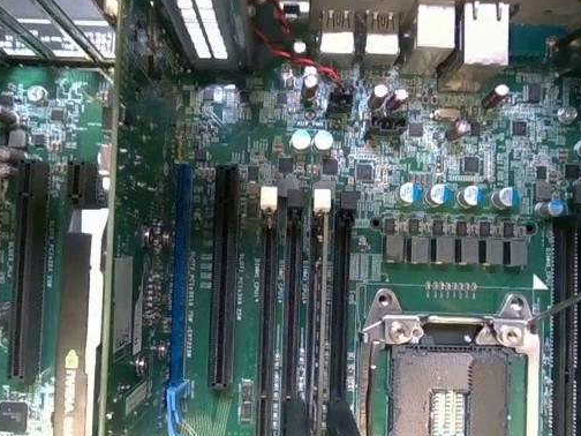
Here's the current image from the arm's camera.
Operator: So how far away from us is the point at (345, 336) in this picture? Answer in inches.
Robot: approximately 7.3 in
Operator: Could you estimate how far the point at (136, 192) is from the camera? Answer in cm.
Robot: approximately 13.7 cm
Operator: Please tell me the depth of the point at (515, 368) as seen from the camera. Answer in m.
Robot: approximately 0.188 m
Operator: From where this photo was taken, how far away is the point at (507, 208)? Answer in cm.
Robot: approximately 19.4 cm
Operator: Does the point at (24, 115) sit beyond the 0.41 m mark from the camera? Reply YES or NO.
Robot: NO
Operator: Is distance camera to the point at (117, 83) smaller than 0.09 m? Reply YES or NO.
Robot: NO
